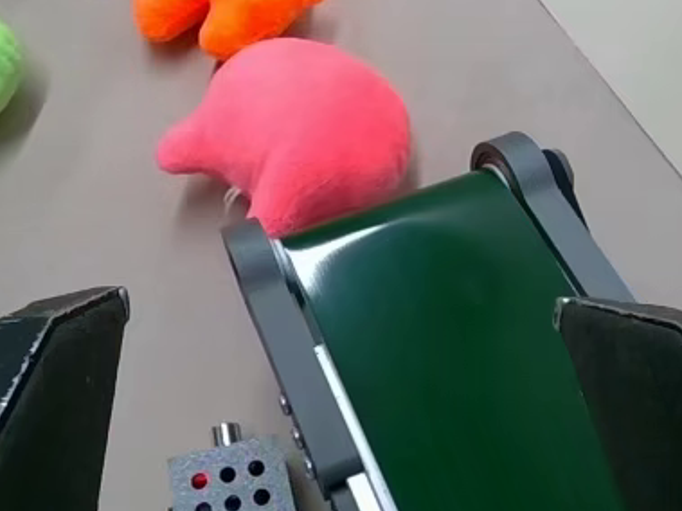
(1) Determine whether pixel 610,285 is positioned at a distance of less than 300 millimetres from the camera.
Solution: Yes
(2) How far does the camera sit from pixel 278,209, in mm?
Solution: I'd estimate 272 millimetres.
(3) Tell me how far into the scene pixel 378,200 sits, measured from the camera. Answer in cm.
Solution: The depth is 29.2 centimetres.
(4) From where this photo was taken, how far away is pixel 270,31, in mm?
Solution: Pixel 270,31 sits about 349 millimetres away.
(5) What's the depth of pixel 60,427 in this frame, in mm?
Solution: 71 millimetres from the camera.
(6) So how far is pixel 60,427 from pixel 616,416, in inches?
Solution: Somewhere around 2.6 inches.
